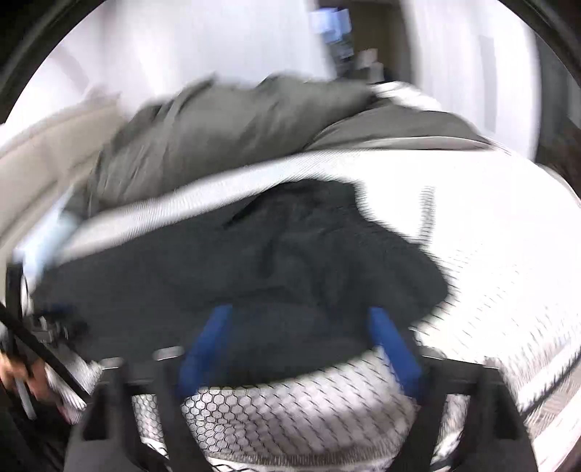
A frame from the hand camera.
Depth of point <255, 155> from the viewer? (Unit: cm) Just the number. 52.0
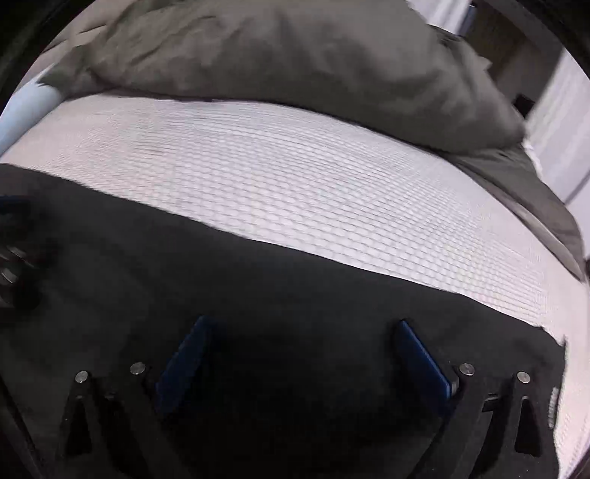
Depth of point <396, 91> from the viewer? (Unit: cm) Just the number. 26.1
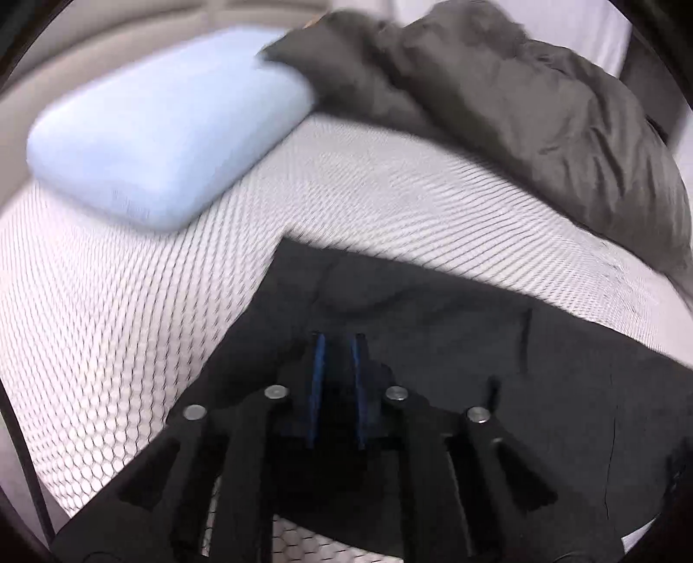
Depth of point <384, 156> from the viewer? (Unit: cm) Just the number. 32.1
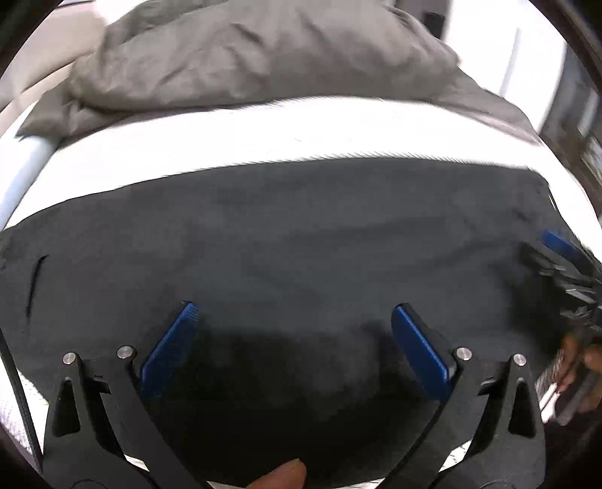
Depth of point <271, 73> from the viewer? (Unit: cm) Just the number. 33.4
